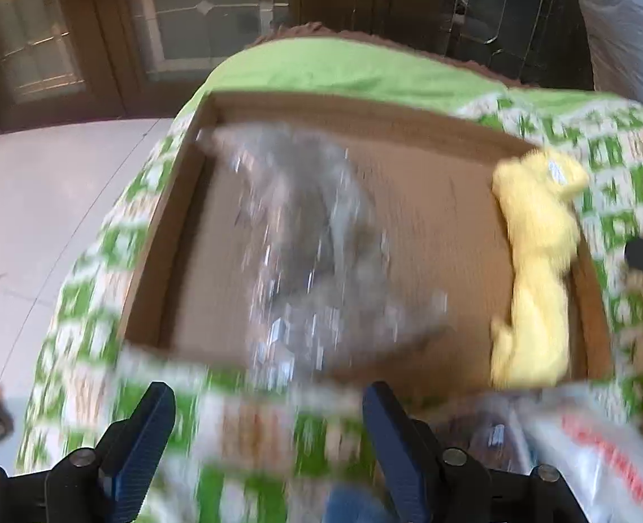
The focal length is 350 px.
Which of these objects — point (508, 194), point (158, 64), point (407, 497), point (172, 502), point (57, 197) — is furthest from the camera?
point (158, 64)

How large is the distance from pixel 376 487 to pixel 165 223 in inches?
7.49

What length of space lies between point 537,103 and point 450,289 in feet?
0.908

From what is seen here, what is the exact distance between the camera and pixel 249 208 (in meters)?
0.234

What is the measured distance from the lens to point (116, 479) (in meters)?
0.055

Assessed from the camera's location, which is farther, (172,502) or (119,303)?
(119,303)

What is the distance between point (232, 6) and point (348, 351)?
3.549 feet

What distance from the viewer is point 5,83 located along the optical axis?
3.058 ft

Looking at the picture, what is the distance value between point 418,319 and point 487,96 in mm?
266

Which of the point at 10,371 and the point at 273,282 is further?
the point at 10,371

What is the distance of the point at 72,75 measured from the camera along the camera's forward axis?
0.969 m

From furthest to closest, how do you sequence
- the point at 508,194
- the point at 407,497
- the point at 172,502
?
the point at 508,194 → the point at 172,502 → the point at 407,497

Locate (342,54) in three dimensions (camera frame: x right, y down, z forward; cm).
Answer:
(3.2, -24.3, 35.9)

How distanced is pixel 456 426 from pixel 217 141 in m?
0.214

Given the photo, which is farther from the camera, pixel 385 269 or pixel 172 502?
pixel 385 269

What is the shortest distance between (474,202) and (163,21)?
111.8 cm

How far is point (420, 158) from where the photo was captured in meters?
0.279

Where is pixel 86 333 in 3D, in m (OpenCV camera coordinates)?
(-0.146, 0.043, 0.179)

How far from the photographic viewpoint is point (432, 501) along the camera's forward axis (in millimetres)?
61

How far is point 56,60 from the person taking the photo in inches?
35.55

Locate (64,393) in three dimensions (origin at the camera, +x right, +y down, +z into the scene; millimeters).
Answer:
(-155, 79, 159)

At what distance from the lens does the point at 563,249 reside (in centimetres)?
20.6

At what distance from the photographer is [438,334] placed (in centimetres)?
20.5
